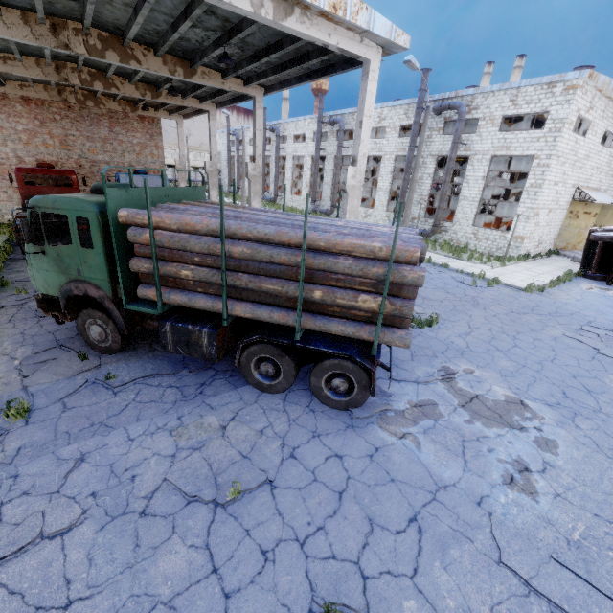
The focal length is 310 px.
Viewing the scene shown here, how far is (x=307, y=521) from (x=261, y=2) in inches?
388

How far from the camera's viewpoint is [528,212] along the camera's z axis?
21359 millimetres

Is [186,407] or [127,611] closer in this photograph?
[127,611]

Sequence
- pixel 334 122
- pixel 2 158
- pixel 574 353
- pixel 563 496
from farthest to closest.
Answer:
1. pixel 334 122
2. pixel 2 158
3. pixel 574 353
4. pixel 563 496

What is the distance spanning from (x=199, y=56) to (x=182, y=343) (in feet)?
35.4

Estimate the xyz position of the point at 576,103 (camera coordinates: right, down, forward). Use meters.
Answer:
(16.60, -12.48, 18.88)

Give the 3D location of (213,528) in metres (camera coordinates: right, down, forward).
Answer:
(-1.27, 3.02, 4.18)

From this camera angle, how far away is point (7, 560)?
12.0 feet

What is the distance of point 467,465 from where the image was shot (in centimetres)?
544

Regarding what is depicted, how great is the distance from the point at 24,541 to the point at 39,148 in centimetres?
2517

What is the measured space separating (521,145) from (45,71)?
27.5 m

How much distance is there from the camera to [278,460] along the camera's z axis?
5.18 meters

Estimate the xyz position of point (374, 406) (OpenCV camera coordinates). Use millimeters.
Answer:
(1450, 2149, 6582)

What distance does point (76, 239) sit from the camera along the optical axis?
21.2 feet

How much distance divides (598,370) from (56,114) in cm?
3060

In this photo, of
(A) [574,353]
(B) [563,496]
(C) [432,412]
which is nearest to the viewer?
(B) [563,496]

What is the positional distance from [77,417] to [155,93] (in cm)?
1751

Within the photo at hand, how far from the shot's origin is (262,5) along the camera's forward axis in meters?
6.59

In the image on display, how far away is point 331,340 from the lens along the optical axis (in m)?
6.31

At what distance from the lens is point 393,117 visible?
2869 centimetres

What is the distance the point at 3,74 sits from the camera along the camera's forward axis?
54.4 ft

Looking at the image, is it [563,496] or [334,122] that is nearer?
[563,496]

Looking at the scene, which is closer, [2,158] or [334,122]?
[2,158]
